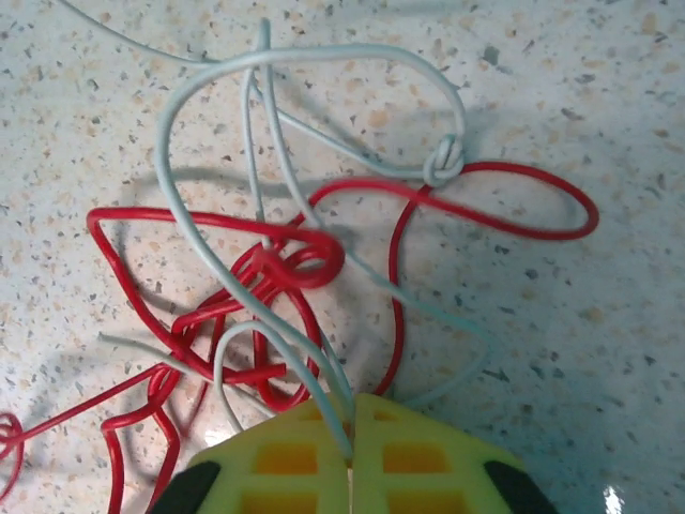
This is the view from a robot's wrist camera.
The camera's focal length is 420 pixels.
Q: Say the depth of the point at <474, 467>.
A: About 61 millimeters
Q: Say the depth of the point at <167, 86>.
A: About 114 millimeters
Q: Say the depth of the point at <123, 142>.
A: About 118 millimeters
Q: Say the depth of the point at <572, 75>.
A: About 85 millimeters
Q: Say the depth of the point at <396, 105>.
A: About 95 millimeters
